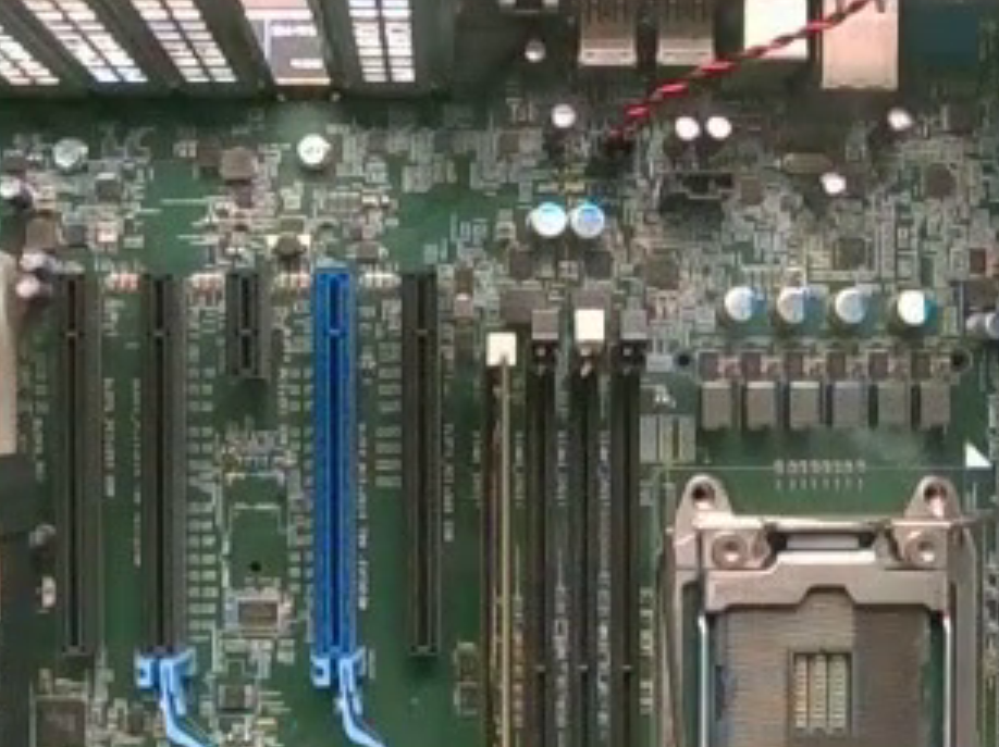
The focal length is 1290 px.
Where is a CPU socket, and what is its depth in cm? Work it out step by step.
Position in the image: (821, 644)
Edge pixels: (657, 689), (977, 689)
Apparent size = 977 − 657 = 320 px
Physical size ≈ 7.8 cm
Distance from the camera = focal length × physical size ÷ apparent size = 1290 × 7.8 ÷ 320 = 31.4 cm
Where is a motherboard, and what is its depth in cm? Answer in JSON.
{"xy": [357, 464], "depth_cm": 30.8}
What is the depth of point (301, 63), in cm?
28.7
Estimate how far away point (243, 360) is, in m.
0.30
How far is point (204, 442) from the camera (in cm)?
30.9
